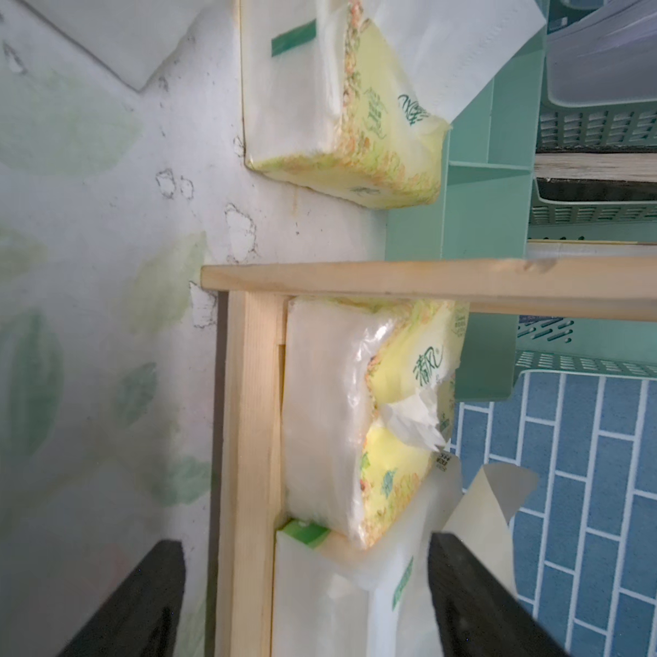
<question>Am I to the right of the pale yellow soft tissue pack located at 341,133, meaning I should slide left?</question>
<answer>No.</answer>
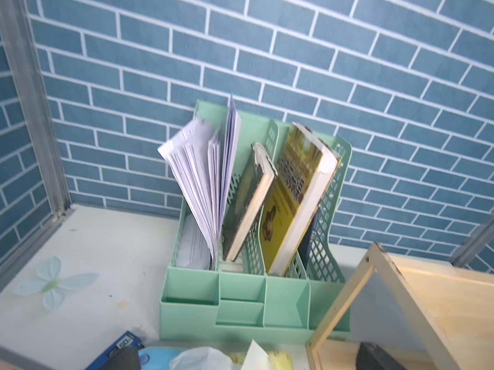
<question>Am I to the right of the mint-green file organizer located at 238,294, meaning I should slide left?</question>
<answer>Yes.</answer>
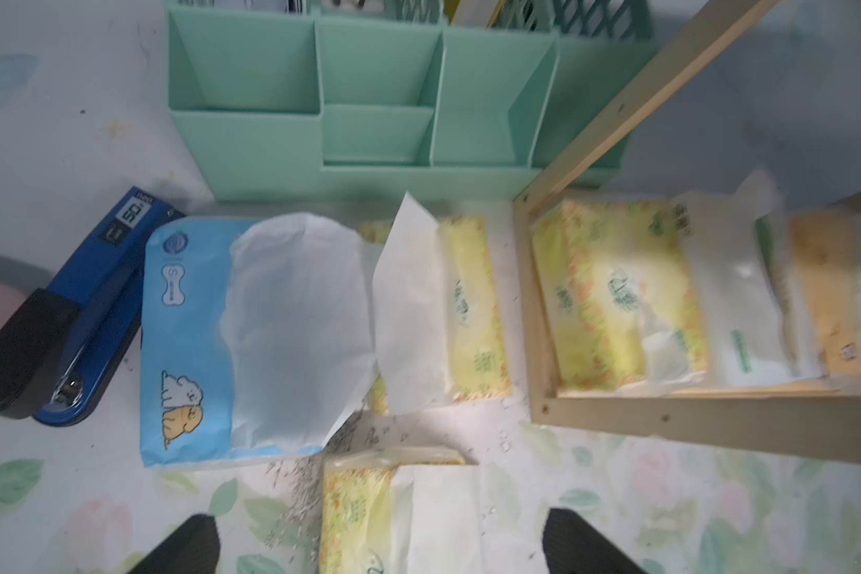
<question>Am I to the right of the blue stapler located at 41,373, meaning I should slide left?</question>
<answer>Yes.</answer>
